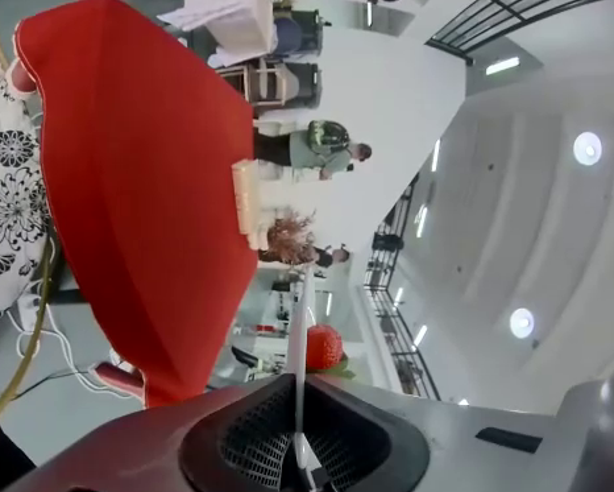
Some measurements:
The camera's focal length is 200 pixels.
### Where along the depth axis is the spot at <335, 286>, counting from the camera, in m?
The camera is 6.02 meters from the spot at <335, 286>.

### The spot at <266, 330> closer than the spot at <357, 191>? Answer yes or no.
No

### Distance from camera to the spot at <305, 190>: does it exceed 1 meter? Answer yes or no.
Yes

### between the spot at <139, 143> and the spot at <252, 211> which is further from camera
It's the spot at <252, 211>.

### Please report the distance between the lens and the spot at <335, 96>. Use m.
Around 2.76 meters.

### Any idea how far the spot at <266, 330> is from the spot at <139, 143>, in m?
I'd say 4.44 meters.

